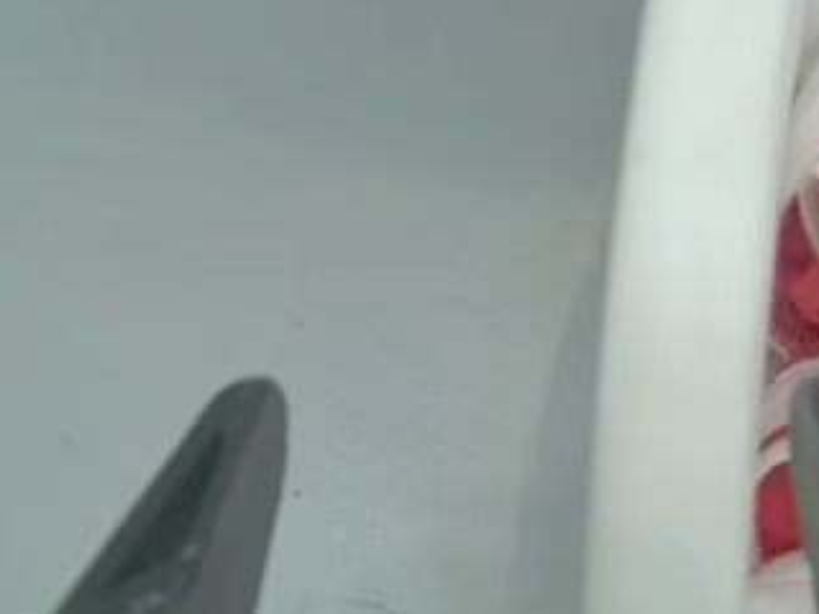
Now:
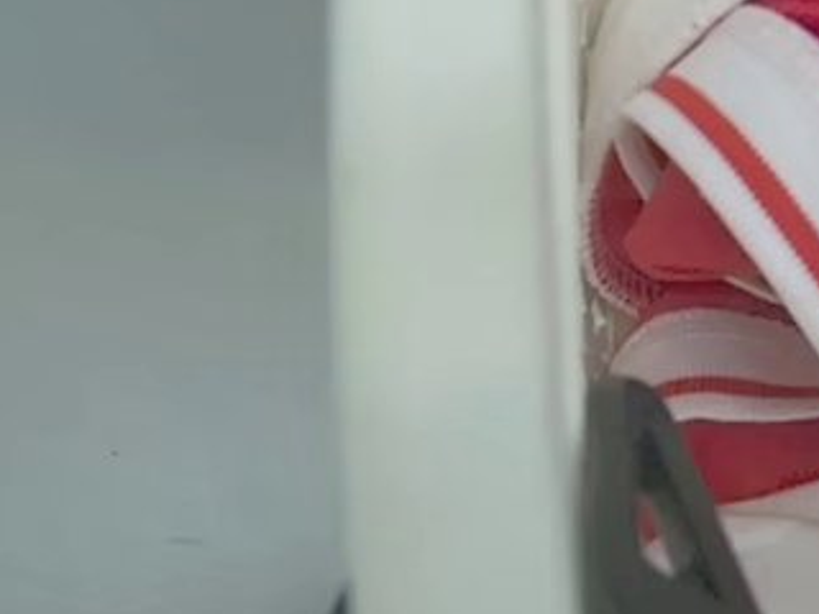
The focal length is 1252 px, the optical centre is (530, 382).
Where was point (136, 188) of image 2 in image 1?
[377, 182]
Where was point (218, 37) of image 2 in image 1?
[468, 61]
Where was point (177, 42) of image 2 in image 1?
[432, 61]
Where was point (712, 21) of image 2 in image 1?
out of view
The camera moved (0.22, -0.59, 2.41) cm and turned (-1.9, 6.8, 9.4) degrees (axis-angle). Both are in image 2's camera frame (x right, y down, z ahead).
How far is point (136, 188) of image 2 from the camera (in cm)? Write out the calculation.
In image 1: (377, 182)
Lens distortion: small
Corrected for the turn = (377, 182) rotated by (1.9, -6.8, -9.4) degrees = (187, 175)
Disparity in x = 187 − 136 = 51 px
Pixels from centre = 187 − 530 = -343 px
Depth = (focal length × move right − pixels from centre × move ahead) / disparity = (1252 × 0.22 − (-343) × 2.41) / 51 = (275.44 − (-826.63)) / 51 = 1102.07 / 51 = 21.6 cm
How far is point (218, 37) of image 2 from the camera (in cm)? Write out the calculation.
In image 1: (468, 61)
Lens distortion: small
Corrected for the turn = (468, 61) rotated by (1.9, -6.8, -9.4) degrees = (260, 38)
Disparity in x = 260 − 218 = 42 px
Pixels from centre = 260 − 530 = -270 px
Depth = (focal length × move right − pixels from centre × move ahead) / disparity = (1252 × 0.22 − (-270) × 2.41) / 42 = (275.44 − (-650.7)) / 42 = 926.14 / 42 = 22.1 cm
